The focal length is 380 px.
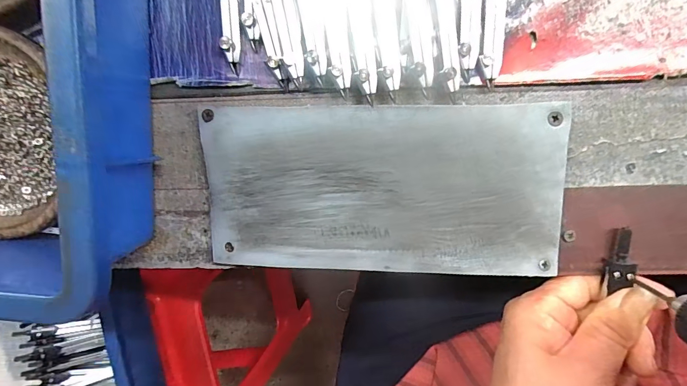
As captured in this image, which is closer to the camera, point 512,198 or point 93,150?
point 93,150

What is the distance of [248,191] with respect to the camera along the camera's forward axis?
224mm

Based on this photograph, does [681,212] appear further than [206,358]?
No

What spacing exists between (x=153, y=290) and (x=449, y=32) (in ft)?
1.354

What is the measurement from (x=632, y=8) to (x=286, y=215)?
214 mm

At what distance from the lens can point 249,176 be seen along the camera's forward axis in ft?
0.729

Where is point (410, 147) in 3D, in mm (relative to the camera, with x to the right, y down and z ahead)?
(37, -25, 212)

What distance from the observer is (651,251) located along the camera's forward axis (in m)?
0.214

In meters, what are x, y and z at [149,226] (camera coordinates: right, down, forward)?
(-0.116, 0.020, 0.229)

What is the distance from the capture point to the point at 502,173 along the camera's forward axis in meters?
0.209

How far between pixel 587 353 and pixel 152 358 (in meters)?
0.416

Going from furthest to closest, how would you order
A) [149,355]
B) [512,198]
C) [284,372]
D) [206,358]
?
[284,372]
[206,358]
[149,355]
[512,198]

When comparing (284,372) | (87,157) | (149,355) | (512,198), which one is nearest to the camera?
(87,157)

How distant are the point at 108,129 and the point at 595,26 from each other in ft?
0.816

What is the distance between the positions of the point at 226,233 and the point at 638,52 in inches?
9.67

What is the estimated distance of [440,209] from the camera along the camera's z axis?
215 mm

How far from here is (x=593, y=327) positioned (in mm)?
201

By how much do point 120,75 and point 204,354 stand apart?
16.43 inches

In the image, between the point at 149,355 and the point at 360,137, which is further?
the point at 149,355

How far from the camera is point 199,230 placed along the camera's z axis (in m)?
0.239

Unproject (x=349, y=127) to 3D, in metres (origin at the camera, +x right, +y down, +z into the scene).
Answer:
(0.004, -0.036, 0.213)

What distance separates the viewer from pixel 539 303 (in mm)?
212

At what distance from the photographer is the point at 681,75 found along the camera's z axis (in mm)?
200
